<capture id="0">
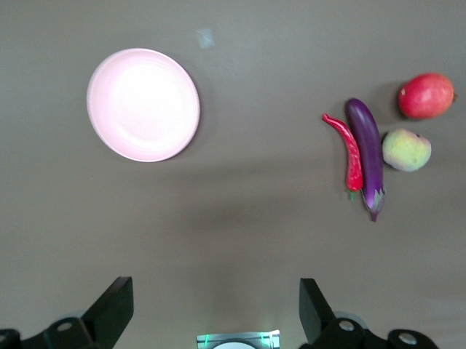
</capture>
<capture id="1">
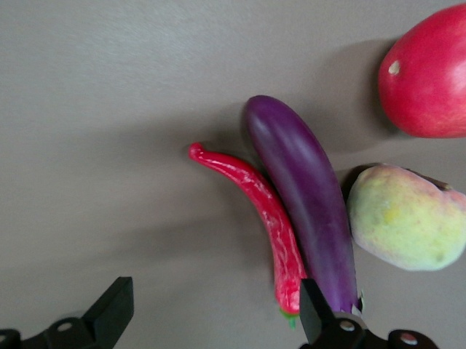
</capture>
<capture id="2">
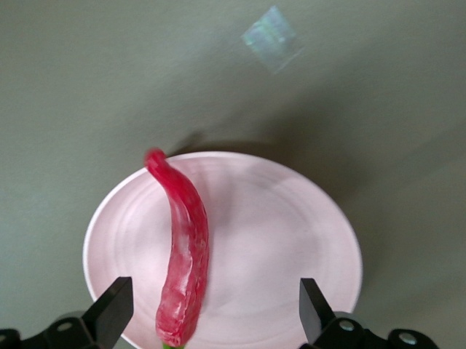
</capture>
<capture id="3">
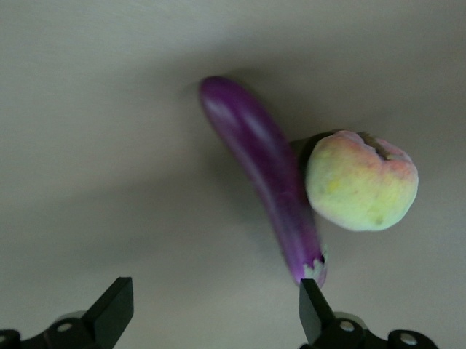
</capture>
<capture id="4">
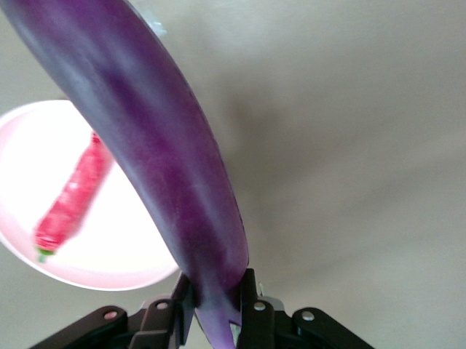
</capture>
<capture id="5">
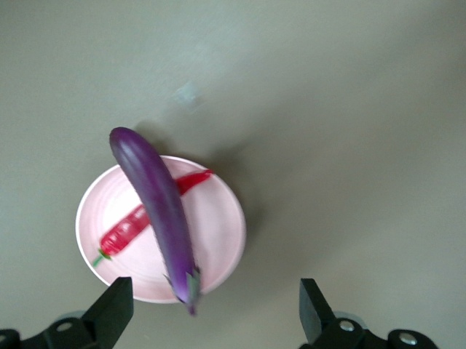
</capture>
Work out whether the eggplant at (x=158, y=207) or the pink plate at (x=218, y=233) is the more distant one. Out of the eggplant at (x=158, y=207) and the pink plate at (x=218, y=233), the one further from the camera is the pink plate.
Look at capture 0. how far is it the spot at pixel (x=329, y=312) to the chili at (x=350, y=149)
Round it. A straight line from the spot at pixel (x=329, y=312) to the chili at (x=350, y=149) would be 0.46 m long.
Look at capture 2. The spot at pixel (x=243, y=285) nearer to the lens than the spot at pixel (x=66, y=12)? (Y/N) N.
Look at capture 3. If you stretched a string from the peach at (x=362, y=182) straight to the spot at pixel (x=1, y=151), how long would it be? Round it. Going straight from the peach at (x=362, y=182) to the spot at pixel (x=1, y=151) covers 0.27 m.
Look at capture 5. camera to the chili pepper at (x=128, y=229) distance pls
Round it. In camera coordinates, the chili pepper at (x=128, y=229) has a depth of 0.32 m.
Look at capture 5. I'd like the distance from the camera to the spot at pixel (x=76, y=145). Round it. The camera is separated from the spot at pixel (x=76, y=145) by 0.32 m.
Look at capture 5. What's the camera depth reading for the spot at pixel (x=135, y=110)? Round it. The spot at pixel (x=135, y=110) sits 0.31 m from the camera.
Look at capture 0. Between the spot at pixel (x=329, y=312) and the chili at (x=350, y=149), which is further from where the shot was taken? Out of the chili at (x=350, y=149) and the spot at pixel (x=329, y=312), the one further from the camera is the chili at (x=350, y=149).
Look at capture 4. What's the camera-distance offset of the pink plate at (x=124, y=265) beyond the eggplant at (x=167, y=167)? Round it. Subtracting the depth of the eggplant at (x=167, y=167) from that of the pink plate at (x=124, y=265) gives 0.19 m.
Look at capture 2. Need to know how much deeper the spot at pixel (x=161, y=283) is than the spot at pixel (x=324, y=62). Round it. Along the optical axis, the spot at pixel (x=161, y=283) is offset behind the spot at pixel (x=324, y=62) by 0.06 m.
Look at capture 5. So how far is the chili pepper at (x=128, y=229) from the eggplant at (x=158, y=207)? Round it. The Euclidean distance from the chili pepper at (x=128, y=229) to the eggplant at (x=158, y=207) measures 0.06 m.
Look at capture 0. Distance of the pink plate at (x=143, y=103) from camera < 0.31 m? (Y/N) N.
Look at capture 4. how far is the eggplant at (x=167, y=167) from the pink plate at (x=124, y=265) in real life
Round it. A string stretched from the pink plate at (x=124, y=265) to the eggplant at (x=167, y=167) would measure 0.24 m.
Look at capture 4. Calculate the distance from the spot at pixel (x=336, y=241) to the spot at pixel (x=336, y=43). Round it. Going straight from the spot at pixel (x=336, y=241) to the spot at pixel (x=336, y=43) covers 0.19 m.
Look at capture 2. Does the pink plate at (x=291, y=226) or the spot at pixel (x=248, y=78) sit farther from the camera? From the camera's viewpoint, the farther of the pink plate at (x=291, y=226) and the spot at pixel (x=248, y=78) is the pink plate at (x=291, y=226).
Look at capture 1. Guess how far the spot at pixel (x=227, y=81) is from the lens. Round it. The spot at pixel (x=227, y=81) appears at a camera distance of 0.19 m.
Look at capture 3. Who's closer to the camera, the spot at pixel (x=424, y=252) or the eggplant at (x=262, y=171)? Between the eggplant at (x=262, y=171) and the spot at pixel (x=424, y=252), the nearer to the camera turns out to be the eggplant at (x=262, y=171).
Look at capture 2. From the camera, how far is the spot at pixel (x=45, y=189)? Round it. The spot at pixel (x=45, y=189) has a depth from the camera of 0.21 m.
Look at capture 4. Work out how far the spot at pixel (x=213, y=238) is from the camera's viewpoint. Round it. Relative to the camera, the spot at pixel (x=213, y=238) sits at a depth of 0.12 m.
